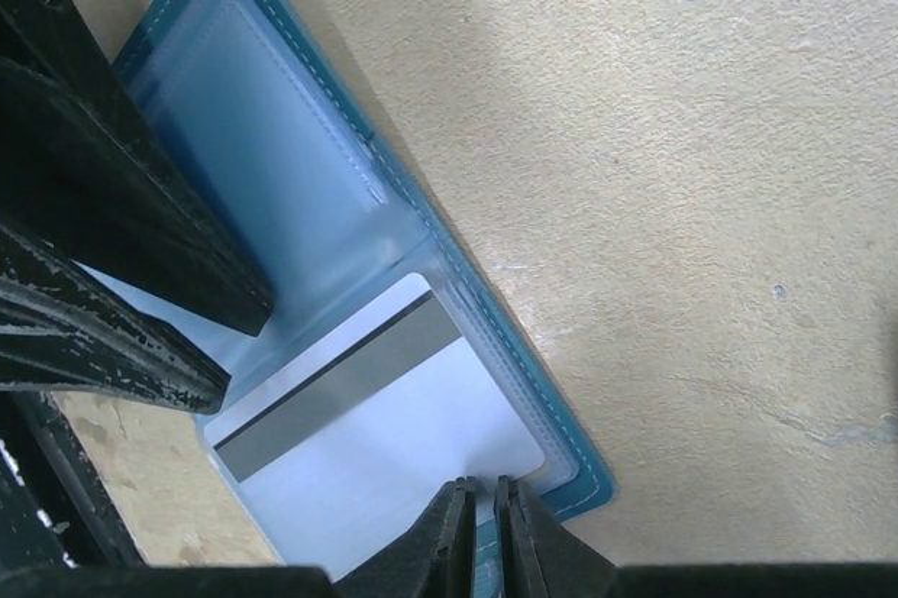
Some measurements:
Along the viewing direction, how far away is the card holder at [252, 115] in cm? Tell me briefly. -> Somewhere near 15.0 cm.
Is the target, the card holder, left or right of where the fingers are? Tell me briefly. -> Left for the card holder.
